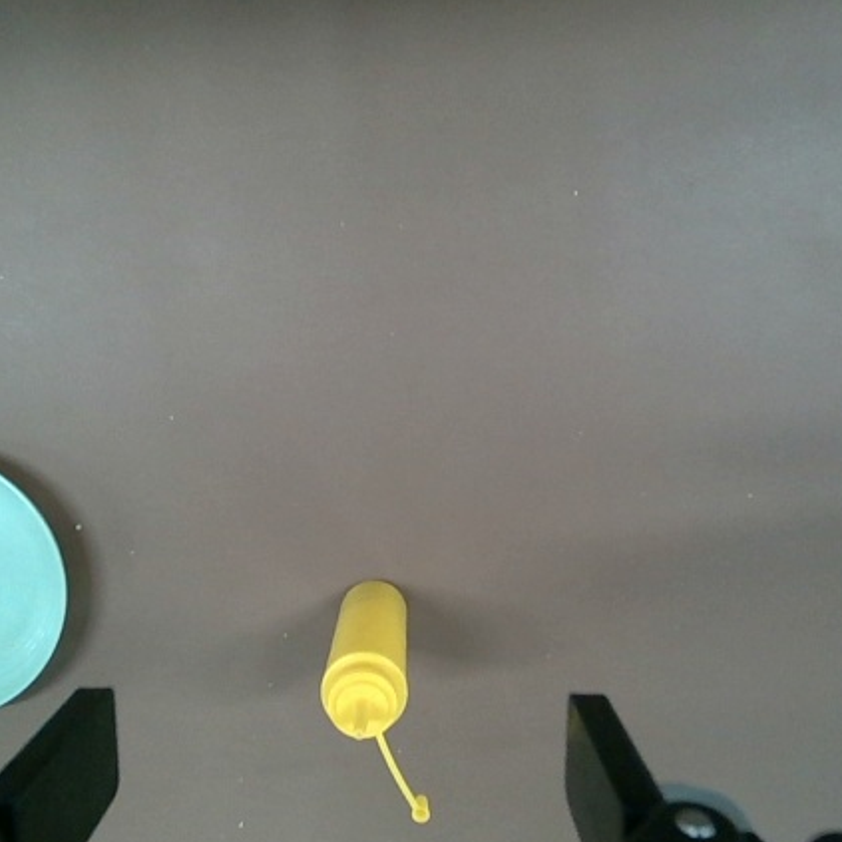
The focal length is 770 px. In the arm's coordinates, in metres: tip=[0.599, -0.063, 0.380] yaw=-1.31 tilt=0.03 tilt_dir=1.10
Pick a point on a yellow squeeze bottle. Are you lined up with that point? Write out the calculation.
Yellow squeeze bottle: at (365, 675)
Going straight down, the gripper lands at: (388, 461)
Offset right in the picture ~ -0.011 m
Offset up in the picture ~ -0.096 m
Picture right, in the arm's axes = (cos(yaw), sin(yaw)) = (cos(-1.31), sin(-1.31)) = (0.258, -0.966)
Picture up, in the arm's axes = (-sin(yaw), cos(yaw)) = (0.966, 0.258)
Move = offset right * picture right + offset up * picture up = -0.011 * (0.258, -0.966) + (-0.096) * (0.966, 0.258) = (-0.096, -0.014) m
Goal = tip + move = (0.599, -0.063) + (-0.096, -0.014) = (0.503, -0.077) m
Length of the move = sqrt((-0.096)**2 + (-0.014)**2) = 0.097 m
Lined up (within 0.02 m)? 0.097 >= 0.02, so no
